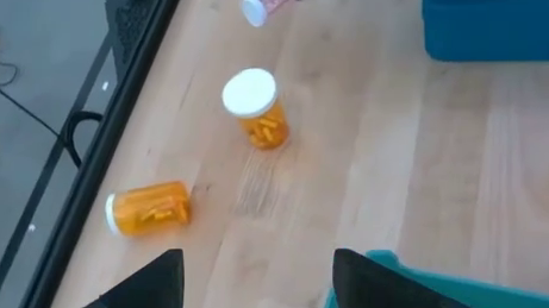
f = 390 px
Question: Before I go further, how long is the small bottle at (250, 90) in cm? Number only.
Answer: 7.4

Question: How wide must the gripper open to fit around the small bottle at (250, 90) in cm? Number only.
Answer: 3.8

